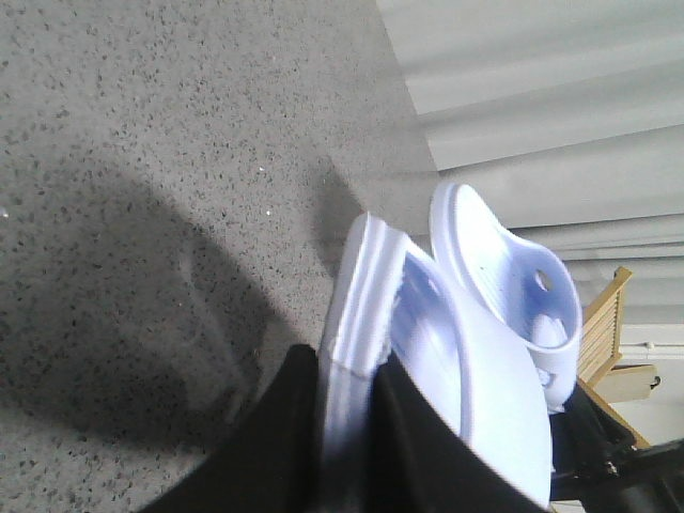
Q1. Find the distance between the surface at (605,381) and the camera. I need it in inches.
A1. 60.0 inches from the camera.

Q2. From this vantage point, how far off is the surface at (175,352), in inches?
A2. I'd estimate 9.7 inches.

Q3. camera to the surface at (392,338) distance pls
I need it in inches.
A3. Looks like 6.5 inches.

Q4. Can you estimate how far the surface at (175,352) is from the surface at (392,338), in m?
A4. 0.126 metres or so.

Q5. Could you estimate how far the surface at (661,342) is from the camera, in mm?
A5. 1285 millimetres, roughly.

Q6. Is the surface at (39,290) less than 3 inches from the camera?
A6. no

